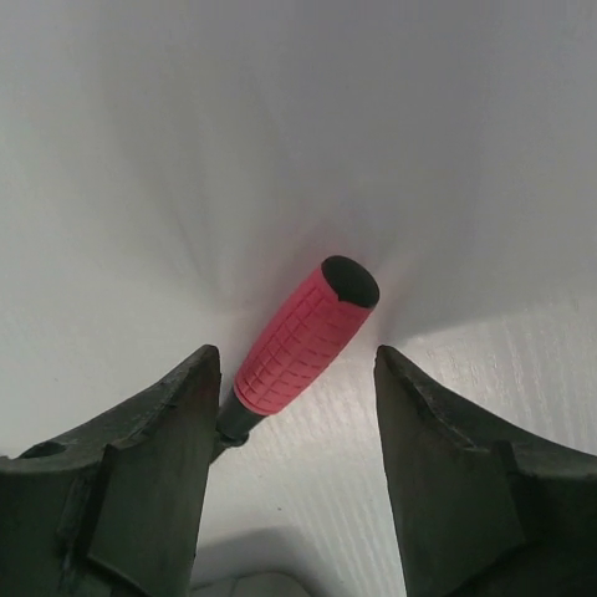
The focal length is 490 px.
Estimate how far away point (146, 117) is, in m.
0.137
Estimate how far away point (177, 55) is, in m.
0.128
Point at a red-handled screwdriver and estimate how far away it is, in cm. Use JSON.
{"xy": [325, 311], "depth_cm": 12.6}
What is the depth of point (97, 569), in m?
0.063
